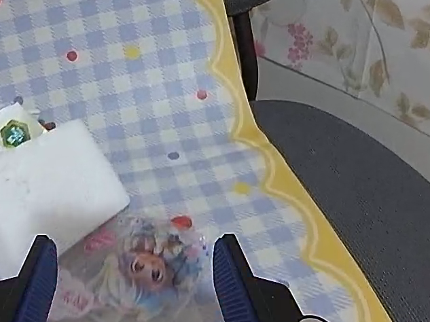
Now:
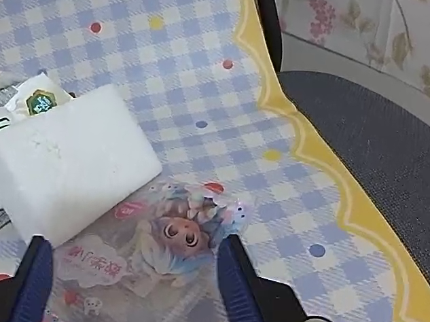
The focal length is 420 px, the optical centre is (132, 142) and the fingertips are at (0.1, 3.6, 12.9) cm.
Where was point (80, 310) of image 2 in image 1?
out of view
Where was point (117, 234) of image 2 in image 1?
[85, 268]
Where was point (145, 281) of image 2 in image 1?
[112, 315]
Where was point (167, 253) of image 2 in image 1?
[133, 288]
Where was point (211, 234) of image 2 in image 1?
[176, 271]
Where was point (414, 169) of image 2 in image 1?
[383, 203]
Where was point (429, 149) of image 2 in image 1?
[400, 183]
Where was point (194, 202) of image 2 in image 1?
[160, 238]
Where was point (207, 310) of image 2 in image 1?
out of view
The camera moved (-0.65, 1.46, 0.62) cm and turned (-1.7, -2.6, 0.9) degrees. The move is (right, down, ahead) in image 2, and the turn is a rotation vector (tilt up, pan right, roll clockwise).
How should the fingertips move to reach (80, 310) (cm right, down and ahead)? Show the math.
In image 1: out of view, so can't triangulate
Depth ≈ 20.7 cm
Right of the camera ≈ -2.7 cm
Down from the camera ≈ 8.9 cm
Offset = (right, down, depth) − fingertips = (-2.7, 8.9, 20.7) − (0.1, 3.6, 12.9) = (-2.8, 5.3, 7.8) cm
Would closing now pinch that exact spot? no
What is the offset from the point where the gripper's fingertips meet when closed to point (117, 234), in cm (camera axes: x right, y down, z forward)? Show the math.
In image 1: (85, 268)
Lens distortion: too large to triangulate
Depth ≈ 22.7 cm
Right of the camera = (x − centre x) × depth ÷ focal length = (117 − 132) × 22.7 ÷ 420 = -0.8 cm
Down from the camera = (y − centre y) × depth ÷ focal length = (234 − 142) × 22.7 ÷ 420 = 5.0 cm
Offset = (right, down, depth) − fingertips = (-0.8, 5.0, 22.7) − (0.1, 3.6, 12.9) = (-0.9, 1.4, 9.8) cm
Would closing now pinch that exact spot? no
